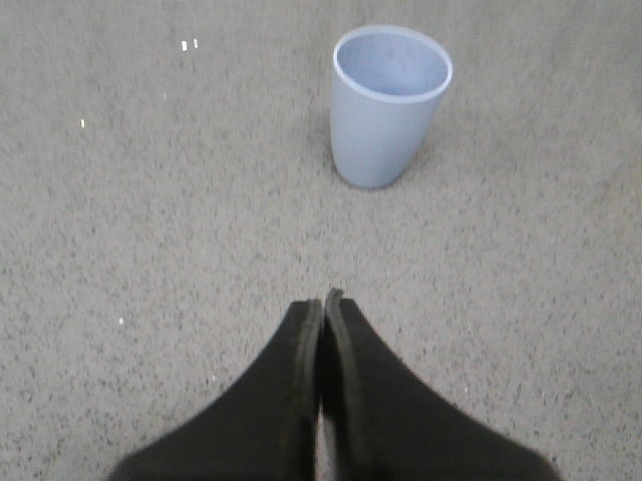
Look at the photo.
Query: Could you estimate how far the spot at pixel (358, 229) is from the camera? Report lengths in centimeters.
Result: Looks like 36.9 centimeters.
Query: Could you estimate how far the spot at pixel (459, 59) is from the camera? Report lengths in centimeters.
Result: Looks like 50.5 centimeters.
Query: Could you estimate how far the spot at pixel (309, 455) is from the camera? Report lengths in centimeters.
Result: Looks like 7.4 centimeters.
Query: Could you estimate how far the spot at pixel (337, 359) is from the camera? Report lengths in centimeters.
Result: Looks like 9.5 centimeters.
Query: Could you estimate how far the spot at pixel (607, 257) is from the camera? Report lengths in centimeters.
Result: Looks like 37.5 centimeters.
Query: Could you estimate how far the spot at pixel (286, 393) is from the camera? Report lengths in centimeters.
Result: Looks like 7.7 centimeters.
